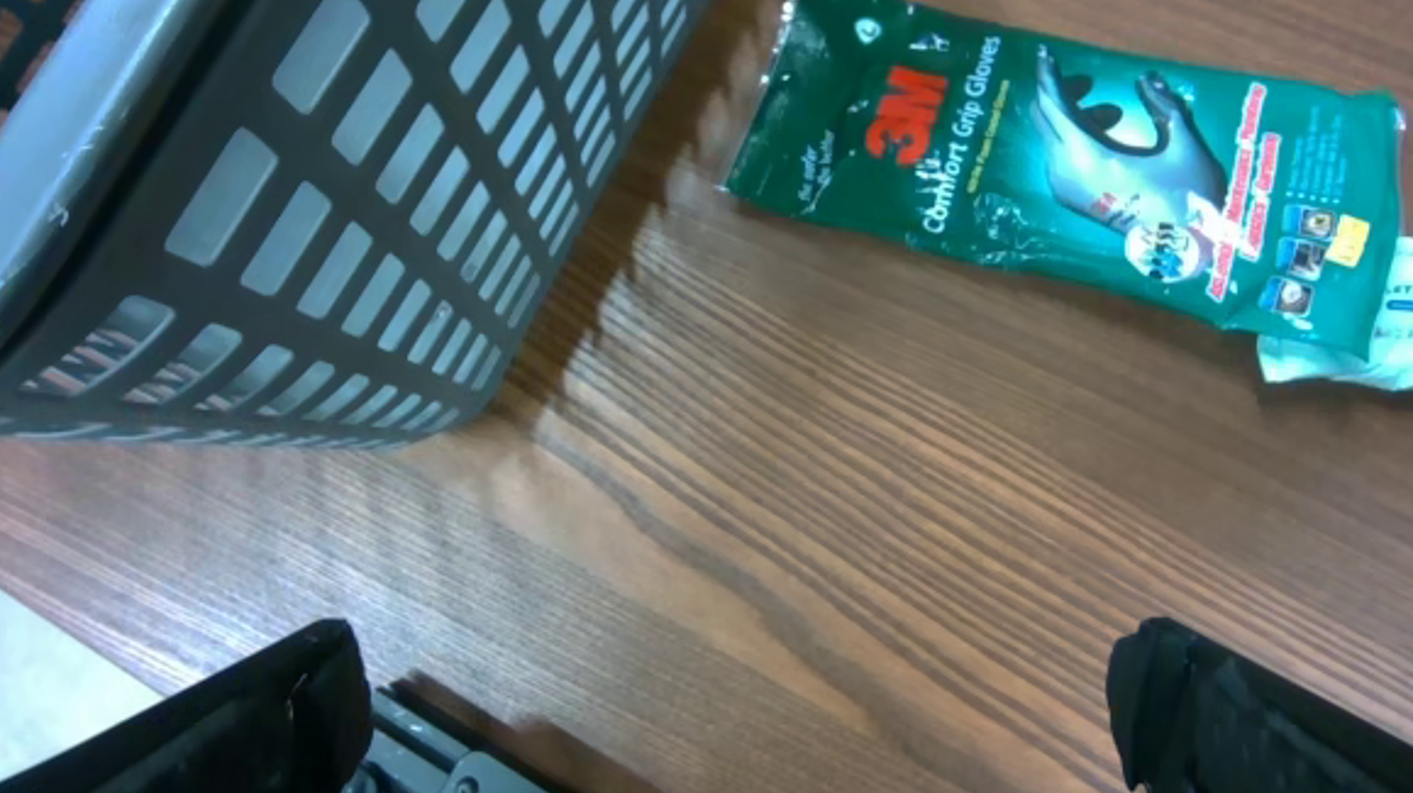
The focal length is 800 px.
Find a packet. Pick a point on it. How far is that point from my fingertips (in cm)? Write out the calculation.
Where the fingertips would meet: pixel (743, 666), depth ~ 9.5 cm
Packet: pixel (1175, 184), depth ~ 37.1 cm
Ahead = object depth - fingertip depth = 37.1 - 9.5 = 27.6 cm
Right of the fingertips ~ 20.1 cm
Down from the fingertips ~ -12.9 cm
Distance = sqrt(ahead**2 + right**2 + down**2) = sqrt(27.6**2 + 20.1**2 + (-12.9)**2) = 36.5 cm
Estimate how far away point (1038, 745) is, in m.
0.35
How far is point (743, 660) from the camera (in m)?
0.36
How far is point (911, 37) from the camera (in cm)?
40.4
